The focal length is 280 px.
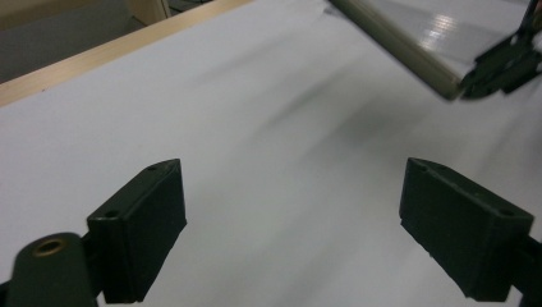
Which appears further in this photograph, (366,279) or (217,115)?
(217,115)

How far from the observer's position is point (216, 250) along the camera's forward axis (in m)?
0.191

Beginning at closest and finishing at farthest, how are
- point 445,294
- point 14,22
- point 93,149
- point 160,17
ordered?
point 445,294
point 93,149
point 14,22
point 160,17

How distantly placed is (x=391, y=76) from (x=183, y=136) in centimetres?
23.7

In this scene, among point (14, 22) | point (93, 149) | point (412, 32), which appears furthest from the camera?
point (14, 22)

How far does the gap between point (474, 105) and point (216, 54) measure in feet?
0.970

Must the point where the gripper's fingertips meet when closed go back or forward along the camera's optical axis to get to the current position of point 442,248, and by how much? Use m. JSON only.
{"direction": "back", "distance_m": 0.035}

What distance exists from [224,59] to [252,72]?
0.153ft

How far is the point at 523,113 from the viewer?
0.891 ft

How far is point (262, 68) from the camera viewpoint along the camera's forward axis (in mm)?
329

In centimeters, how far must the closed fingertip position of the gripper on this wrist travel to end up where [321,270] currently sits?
9.9

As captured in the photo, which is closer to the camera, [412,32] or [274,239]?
[274,239]

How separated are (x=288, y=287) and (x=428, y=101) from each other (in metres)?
0.233

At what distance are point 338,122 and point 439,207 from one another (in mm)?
194

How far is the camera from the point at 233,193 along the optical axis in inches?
8.68

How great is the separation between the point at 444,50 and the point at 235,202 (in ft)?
1.025

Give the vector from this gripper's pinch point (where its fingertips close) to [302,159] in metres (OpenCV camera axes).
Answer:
(0.017, -0.003, 0.127)

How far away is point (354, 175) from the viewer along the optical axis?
0.749 feet

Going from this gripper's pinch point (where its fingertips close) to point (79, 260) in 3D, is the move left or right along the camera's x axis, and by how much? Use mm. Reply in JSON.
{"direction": "left", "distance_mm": 48}

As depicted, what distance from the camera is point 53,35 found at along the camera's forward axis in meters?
1.769

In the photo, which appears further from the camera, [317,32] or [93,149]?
[317,32]

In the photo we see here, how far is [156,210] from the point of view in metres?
0.079

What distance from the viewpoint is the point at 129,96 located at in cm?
30.2

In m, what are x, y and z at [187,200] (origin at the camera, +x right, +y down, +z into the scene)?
(-0.066, 0.036, 0.218)

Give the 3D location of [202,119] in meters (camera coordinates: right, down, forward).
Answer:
(-0.068, -0.034, 0.276)

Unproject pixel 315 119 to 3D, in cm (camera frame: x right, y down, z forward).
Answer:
(4.3, -3.3, 27.2)

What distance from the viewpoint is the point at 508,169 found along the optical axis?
0.751ft
